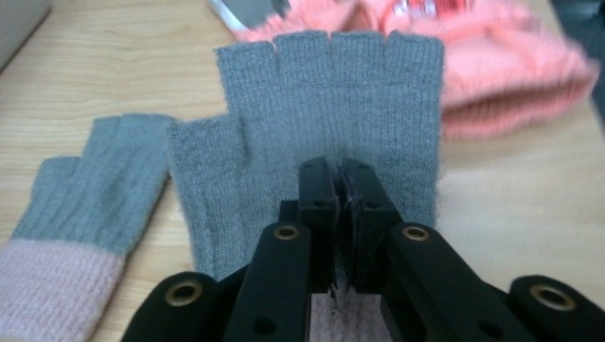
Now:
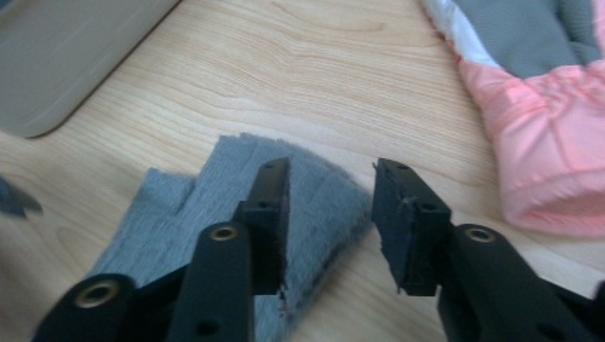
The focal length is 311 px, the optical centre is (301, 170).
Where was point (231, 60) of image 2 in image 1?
[78, 77]
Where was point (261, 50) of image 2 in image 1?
[102, 64]
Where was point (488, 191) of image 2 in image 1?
hidden
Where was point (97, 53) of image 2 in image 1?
out of view
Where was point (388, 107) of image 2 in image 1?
[199, 74]
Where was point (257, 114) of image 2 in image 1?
[106, 106]
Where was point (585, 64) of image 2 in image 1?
[281, 13]
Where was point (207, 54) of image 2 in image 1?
[57, 79]
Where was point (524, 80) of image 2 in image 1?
[255, 29]
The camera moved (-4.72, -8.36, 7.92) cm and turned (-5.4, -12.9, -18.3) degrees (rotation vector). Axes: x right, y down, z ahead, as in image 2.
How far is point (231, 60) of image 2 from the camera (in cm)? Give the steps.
In image 1: (78, 77)
Lens distortion: small
Without the rotation = (78, 77) rotated by (5.4, 12.9, 18.3) degrees = (203, 6)
Parallax in y = 6 - 60 = -54 px
Pixels from centre = 6 - 170 = -164 px
Depth = (focal length * move down - pixels from centre * move ahead) / parallax = (311 * (-8.36) - (-164) * 7.92) / (-54) = (-2599.96 - (-1298.88)) / (-54) = -1301.08 / (-54) = 24.1 cm
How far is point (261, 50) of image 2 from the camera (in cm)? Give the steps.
In image 1: (102, 64)
Lens distortion: small
Without the rotation = (102, 64) rotated by (5.4, 12.9, 18.3) degrees = (226, -2)
Parallax in y = -2 - 50 = -52 px
Pixels from centre = -2 - 170 = -172 px
Depth = (focal length * move down - pixels from centre * move ahead) / parallax = (311 * (-8.36) - (-172) * 7.92) / (-52) = (-2599.96 - (-1362.24)) / (-52) = -1237.72 / (-52) = 23.8 cm
